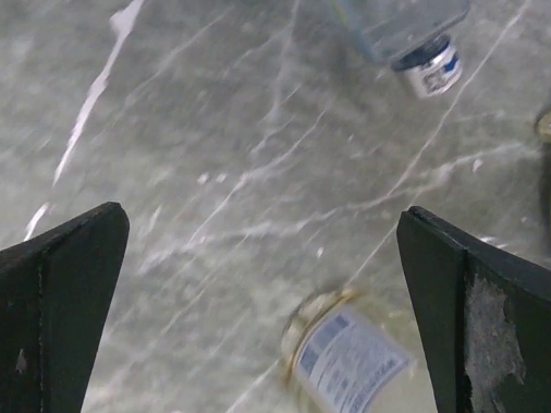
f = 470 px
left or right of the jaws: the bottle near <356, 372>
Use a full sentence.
Relative to the end effector, the bottle near <356, 372> falls on the right.
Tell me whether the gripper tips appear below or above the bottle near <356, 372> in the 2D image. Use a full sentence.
The gripper tips appear above the bottle near <356, 372> in the 2D image.
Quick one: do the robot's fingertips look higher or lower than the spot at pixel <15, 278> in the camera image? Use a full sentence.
In the camera image, the robot's fingertips appear higher than the spot at pixel <15, 278>.
